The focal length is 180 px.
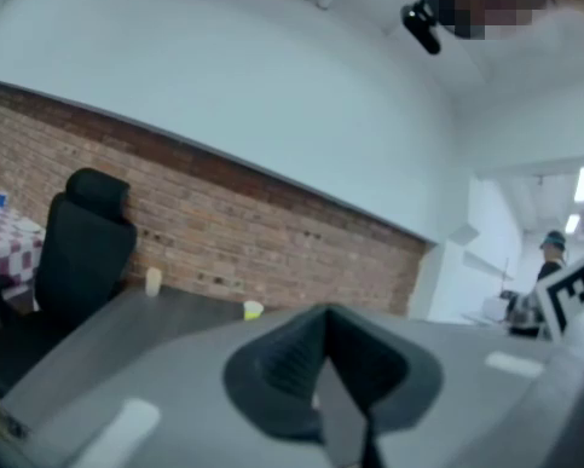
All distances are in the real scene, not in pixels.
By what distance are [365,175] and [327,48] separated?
0.827m

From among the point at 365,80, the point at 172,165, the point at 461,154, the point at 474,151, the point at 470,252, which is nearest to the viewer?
the point at 172,165

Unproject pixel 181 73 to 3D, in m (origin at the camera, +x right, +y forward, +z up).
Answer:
(-0.520, 0.585, 0.677)

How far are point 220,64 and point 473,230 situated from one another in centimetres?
203.6

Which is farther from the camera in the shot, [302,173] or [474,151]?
[474,151]

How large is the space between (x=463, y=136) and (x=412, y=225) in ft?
3.900

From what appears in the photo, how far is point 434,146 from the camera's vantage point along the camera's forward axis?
3.607ft

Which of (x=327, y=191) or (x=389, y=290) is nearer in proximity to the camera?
(x=327, y=191)

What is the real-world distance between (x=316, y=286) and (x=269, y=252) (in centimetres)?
33.2

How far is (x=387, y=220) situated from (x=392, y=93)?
912 mm

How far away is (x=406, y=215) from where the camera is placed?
1029mm

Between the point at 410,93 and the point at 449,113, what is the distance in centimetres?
69.0

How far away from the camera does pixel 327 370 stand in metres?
0.519

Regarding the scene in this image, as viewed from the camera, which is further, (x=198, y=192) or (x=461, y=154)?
(x=461, y=154)

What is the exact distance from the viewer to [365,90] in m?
0.860

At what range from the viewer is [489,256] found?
1.665 m

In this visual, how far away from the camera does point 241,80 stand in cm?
66.6

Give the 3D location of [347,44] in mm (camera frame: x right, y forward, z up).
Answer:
(310, 788, 1239)

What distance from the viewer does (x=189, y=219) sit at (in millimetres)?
796

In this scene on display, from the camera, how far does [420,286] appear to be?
4.182ft

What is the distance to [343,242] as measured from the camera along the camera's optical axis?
1.046 metres

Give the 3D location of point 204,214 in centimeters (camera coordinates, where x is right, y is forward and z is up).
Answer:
(-39.8, 81.4, 8.2)

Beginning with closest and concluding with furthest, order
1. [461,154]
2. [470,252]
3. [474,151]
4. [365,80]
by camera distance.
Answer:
[365,80]
[474,151]
[461,154]
[470,252]
